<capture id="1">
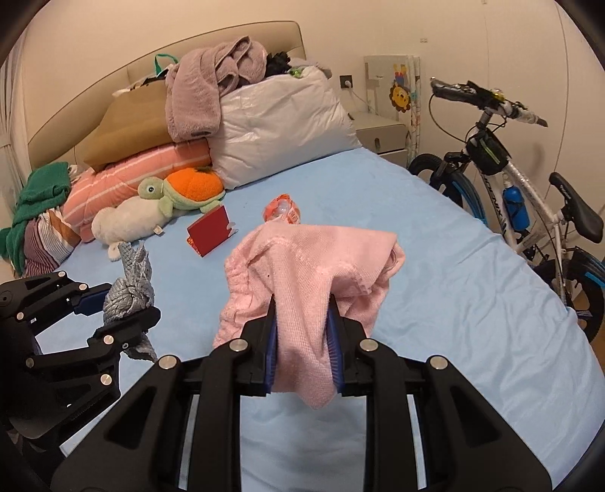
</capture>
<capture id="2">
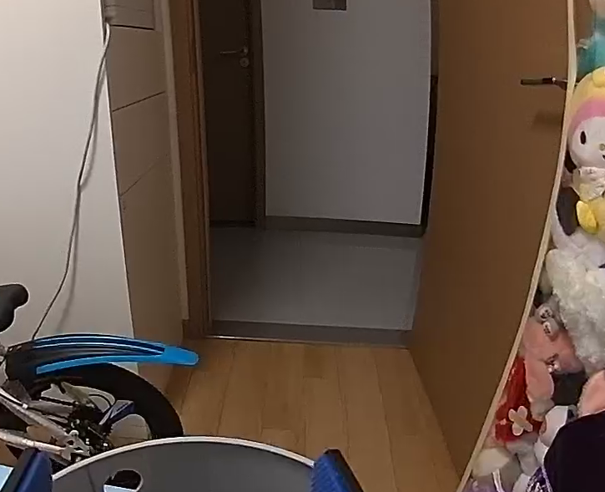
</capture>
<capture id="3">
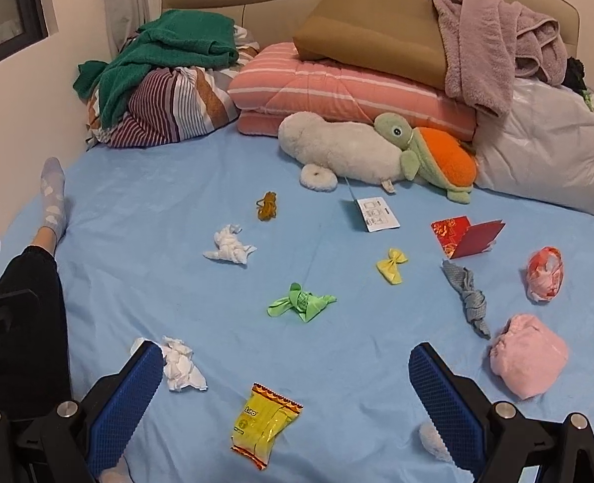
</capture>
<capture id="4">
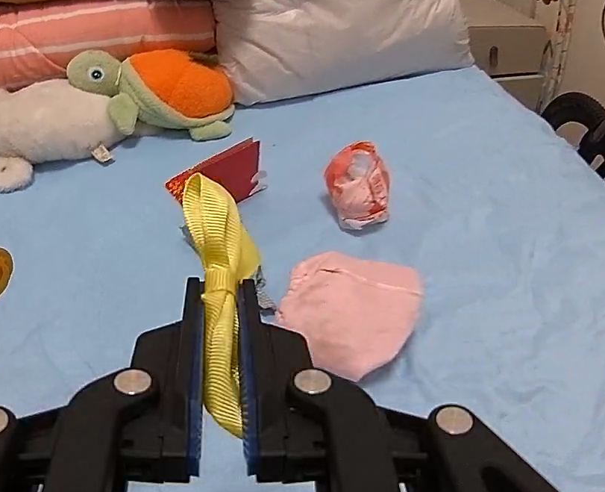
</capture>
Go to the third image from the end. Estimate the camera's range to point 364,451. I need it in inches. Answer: 52.9 inches.
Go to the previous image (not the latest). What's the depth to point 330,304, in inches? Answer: Around 16.8 inches.
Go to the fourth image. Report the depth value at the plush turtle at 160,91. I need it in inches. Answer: Somewhere near 23.4 inches.
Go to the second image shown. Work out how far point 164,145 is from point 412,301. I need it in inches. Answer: I'd say 50.5 inches.
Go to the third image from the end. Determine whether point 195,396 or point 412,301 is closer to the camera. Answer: Point 195,396, it seems.
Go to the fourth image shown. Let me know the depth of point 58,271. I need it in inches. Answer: Somewhere near 17.9 inches.
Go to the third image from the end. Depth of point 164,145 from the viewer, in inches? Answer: Roughly 57.8 inches.
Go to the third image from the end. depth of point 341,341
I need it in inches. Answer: The depth is 74.3 inches.
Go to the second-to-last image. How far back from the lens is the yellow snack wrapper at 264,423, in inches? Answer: Close to 11.3 inches.
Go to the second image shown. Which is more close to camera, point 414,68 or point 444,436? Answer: Point 444,436 is closer.
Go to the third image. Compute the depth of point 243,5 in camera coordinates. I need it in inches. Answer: About 37.3 inches from the camera.
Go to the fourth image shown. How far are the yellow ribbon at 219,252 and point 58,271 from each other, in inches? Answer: Somewhere around 16.8 inches.
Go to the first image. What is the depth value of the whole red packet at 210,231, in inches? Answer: I'd estimate 17.5 inches.
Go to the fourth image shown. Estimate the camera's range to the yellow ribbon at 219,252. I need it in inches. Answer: Close to 4.3 inches.
